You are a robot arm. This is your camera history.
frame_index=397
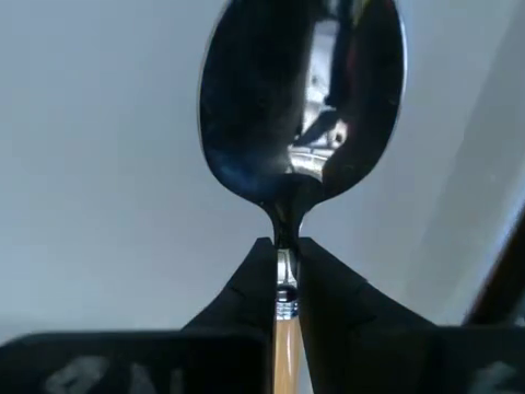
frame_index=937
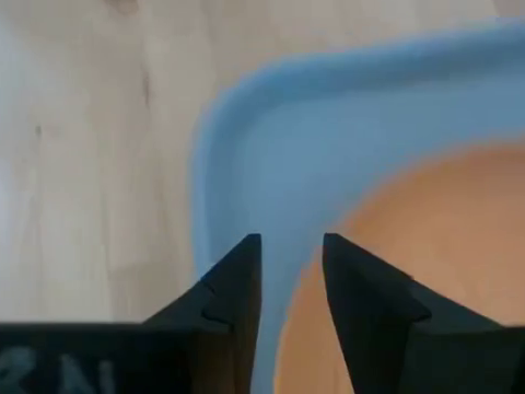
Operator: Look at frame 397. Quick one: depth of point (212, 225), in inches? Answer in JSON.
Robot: {"value_in": 6.7}
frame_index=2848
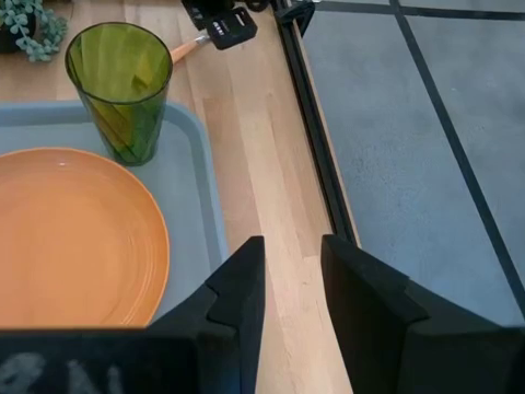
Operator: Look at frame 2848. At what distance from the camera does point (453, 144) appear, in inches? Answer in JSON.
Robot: {"value_in": 67.2}
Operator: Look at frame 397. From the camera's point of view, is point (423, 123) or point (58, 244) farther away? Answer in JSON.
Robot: {"value": "point (58, 244)"}
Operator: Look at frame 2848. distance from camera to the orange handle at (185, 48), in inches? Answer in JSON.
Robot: {"value_in": 20.8}
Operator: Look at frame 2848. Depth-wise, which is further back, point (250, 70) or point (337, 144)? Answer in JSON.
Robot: {"value": "point (337, 144)"}
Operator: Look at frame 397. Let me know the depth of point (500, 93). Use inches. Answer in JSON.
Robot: {"value_in": 5.9}
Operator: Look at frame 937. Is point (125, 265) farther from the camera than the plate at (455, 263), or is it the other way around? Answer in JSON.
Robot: {"value": "point (125, 265)"}
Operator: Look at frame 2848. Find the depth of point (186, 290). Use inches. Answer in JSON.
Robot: {"value_in": 16.0}
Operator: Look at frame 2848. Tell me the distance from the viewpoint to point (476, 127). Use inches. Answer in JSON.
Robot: {"value_in": 70.3}
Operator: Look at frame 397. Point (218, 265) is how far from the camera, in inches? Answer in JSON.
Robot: {"value_in": 7.1}
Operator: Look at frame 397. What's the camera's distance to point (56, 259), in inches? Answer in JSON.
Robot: {"value_in": 7.1}
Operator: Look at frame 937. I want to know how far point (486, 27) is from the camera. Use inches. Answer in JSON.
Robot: {"value_in": 9.2}
